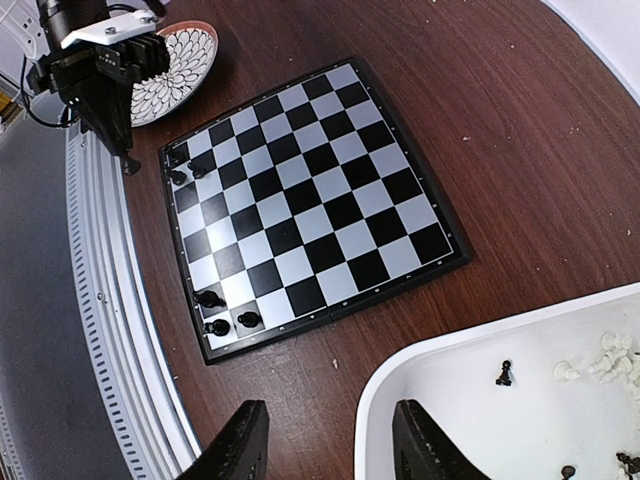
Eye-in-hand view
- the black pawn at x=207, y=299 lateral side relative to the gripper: Left
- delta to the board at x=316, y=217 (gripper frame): Left: 1.1cm, down: 2.8cm and forward: 24.9cm
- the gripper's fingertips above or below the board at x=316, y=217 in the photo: Below
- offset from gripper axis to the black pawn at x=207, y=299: Left: 12.2cm and down: 10.1cm
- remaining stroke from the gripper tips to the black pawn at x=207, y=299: 21.1cm
